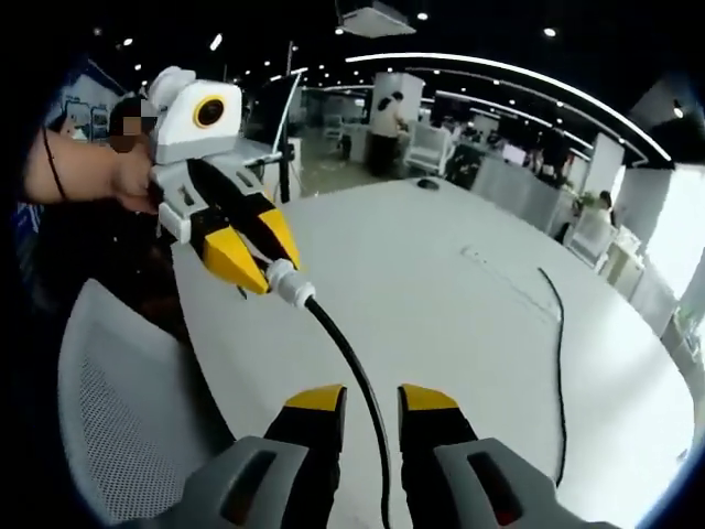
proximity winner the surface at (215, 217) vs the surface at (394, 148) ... surface at (215, 217)
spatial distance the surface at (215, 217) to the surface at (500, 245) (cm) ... 71.2
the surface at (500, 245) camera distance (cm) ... 61.8
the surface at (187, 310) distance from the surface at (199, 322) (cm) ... 4.1
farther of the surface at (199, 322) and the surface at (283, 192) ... surface at (283, 192)
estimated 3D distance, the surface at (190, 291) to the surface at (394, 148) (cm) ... 355.1
